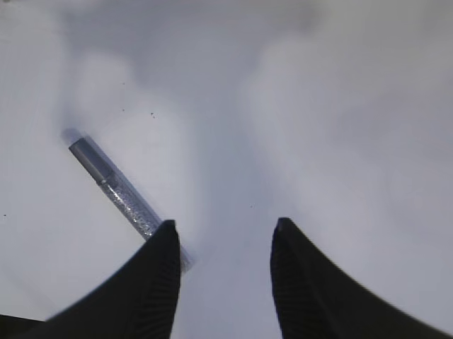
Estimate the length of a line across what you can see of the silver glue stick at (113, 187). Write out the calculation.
True span ≈ 1.5 cm
Edges: (106, 194), (122, 180)
Span in pixels = √((122 − 106)² + (194 − 180)²) = 21 px
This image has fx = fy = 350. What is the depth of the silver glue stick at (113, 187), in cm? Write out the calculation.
Depth = focal length × true span ÷ span in pixels = 350 × 1.5 ÷ 21 = 25.0 cm
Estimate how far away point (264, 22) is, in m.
0.241
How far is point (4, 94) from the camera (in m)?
0.221
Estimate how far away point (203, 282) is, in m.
0.288
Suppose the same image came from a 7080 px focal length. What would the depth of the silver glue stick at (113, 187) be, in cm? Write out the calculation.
Depth = focal length × true span ÷ span in pixels = 7080 × 1.5 ÷ 21 = 505.7 cm
